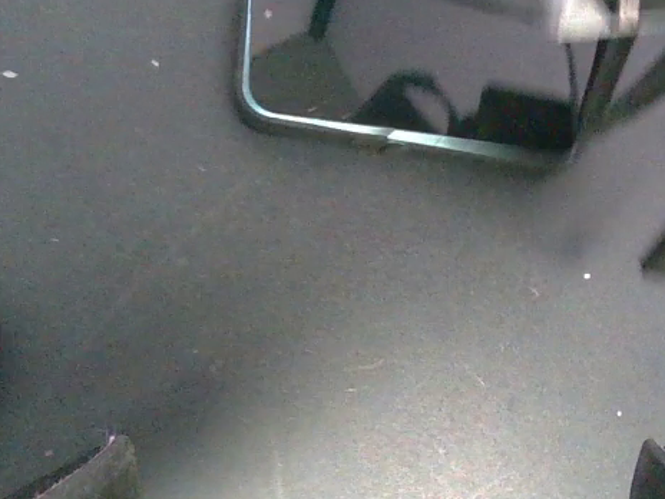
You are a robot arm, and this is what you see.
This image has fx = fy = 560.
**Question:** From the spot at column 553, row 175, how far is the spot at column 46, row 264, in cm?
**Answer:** 20.6

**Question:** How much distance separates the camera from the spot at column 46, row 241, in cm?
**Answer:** 18.9

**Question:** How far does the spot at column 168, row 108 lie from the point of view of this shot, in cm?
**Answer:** 21.3

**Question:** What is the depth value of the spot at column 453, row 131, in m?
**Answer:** 0.242

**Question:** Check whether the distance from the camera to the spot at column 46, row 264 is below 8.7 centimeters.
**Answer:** no

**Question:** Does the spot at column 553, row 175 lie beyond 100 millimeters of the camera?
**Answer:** yes

